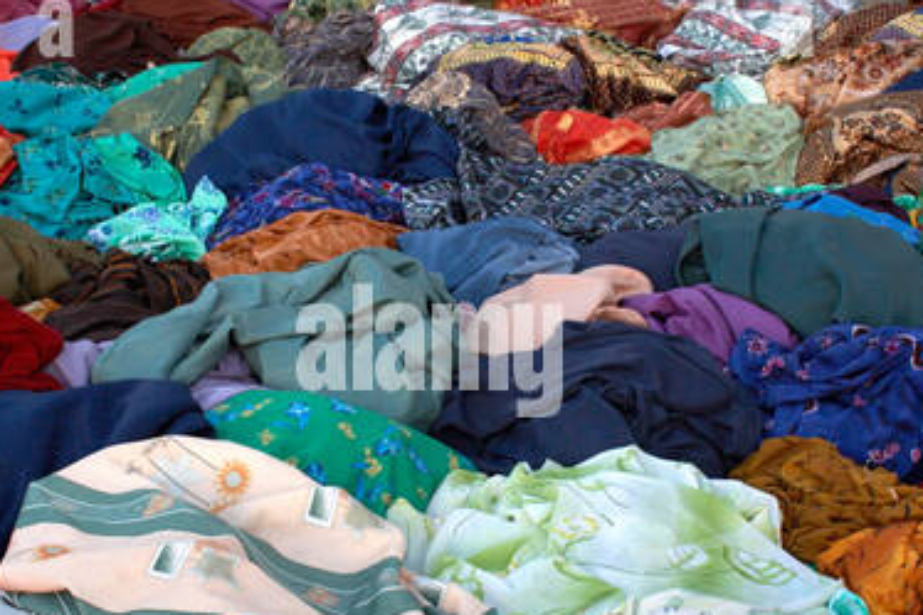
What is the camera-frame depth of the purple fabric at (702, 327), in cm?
525.0
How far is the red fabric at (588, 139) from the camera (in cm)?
701.6
